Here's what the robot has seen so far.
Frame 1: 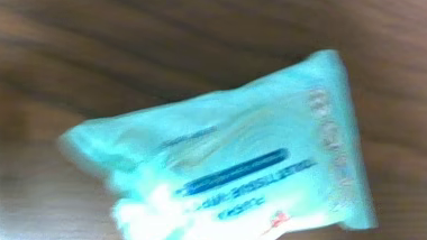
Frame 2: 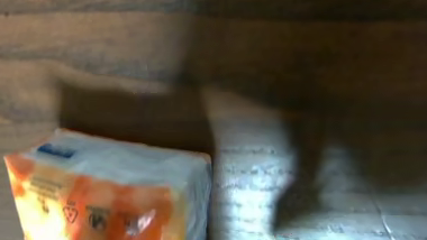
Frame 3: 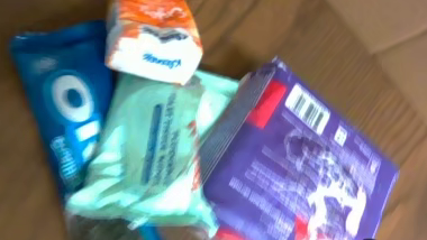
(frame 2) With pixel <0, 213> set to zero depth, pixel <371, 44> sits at -5.6 centimeters.
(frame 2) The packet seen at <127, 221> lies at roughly 7.9 centimeters from the camera.
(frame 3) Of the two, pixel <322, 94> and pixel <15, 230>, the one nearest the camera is pixel <15, 230>.
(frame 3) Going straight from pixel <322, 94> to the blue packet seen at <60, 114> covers 22.9 centimeters.
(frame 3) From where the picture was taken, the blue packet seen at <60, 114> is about 20.8 centimeters away.
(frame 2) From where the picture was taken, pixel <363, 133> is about 8.6 centimeters away.
